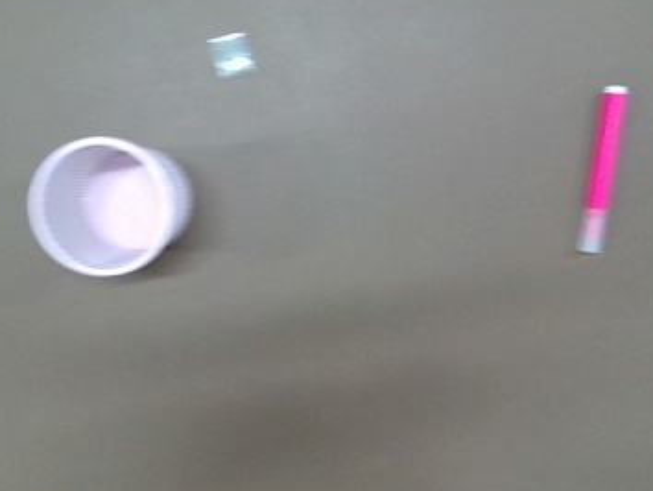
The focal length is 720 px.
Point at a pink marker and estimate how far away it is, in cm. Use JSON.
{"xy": [613, 102], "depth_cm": 55.7}
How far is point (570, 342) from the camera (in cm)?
58.7
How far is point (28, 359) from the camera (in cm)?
56.7
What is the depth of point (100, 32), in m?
0.54
